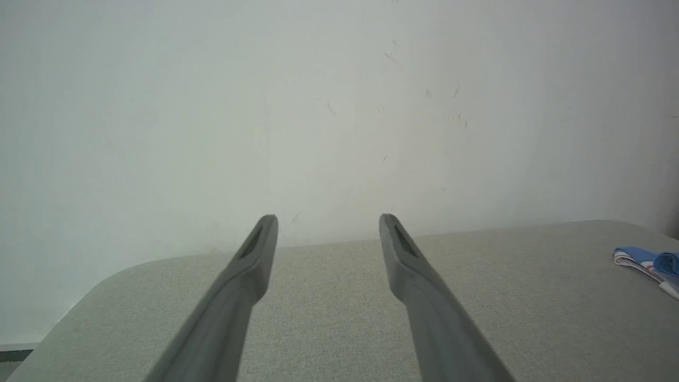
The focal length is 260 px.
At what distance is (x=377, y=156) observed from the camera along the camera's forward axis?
0.565 meters

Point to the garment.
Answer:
(650,264)

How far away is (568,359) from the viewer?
0.755ft

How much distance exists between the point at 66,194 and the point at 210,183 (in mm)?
286

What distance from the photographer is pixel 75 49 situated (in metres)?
0.411

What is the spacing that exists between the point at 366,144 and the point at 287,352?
0.402m

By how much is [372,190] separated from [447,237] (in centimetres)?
20.0

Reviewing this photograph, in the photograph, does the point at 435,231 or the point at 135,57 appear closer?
the point at 135,57

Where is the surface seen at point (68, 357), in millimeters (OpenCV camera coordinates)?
(-291, 188, 261)

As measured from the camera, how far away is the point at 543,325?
0.873ft

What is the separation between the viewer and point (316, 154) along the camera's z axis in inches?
21.48

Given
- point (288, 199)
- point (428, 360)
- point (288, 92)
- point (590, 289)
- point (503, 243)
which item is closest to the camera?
point (428, 360)

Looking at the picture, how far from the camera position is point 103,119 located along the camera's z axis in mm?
460

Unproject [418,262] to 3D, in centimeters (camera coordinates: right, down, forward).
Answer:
(2.3, 2.2, 7.4)

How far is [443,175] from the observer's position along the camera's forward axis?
0.604 m

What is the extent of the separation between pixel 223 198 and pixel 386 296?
0.400m

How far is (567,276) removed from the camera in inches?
13.08

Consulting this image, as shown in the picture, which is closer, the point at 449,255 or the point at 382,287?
the point at 382,287
